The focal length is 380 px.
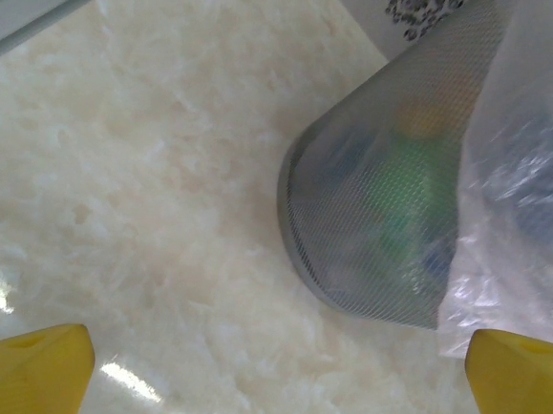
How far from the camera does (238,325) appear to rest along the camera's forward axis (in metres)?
0.30

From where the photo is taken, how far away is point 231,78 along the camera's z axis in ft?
1.12

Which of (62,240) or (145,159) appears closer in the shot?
(62,240)

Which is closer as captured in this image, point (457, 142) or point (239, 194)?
point (457, 142)

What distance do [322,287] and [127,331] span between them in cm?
15.5

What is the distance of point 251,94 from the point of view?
1.149 ft

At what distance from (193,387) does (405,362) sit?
0.736ft

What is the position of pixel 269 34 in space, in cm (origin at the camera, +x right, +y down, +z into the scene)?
(-0.7, -17.2, 37.5)

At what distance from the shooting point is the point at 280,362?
31.3 centimetres

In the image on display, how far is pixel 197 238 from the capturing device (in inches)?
11.71

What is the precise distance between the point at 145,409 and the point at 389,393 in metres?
0.23

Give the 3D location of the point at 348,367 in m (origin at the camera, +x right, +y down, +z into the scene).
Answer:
(0.066, 0.149, 0.346)

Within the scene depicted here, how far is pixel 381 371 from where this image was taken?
0.36m

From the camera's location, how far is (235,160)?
1.076ft

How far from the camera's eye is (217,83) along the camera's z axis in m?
0.33

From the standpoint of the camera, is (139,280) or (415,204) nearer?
(415,204)

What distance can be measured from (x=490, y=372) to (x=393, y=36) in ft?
1.43

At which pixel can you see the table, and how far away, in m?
(167,216), 0.289 m
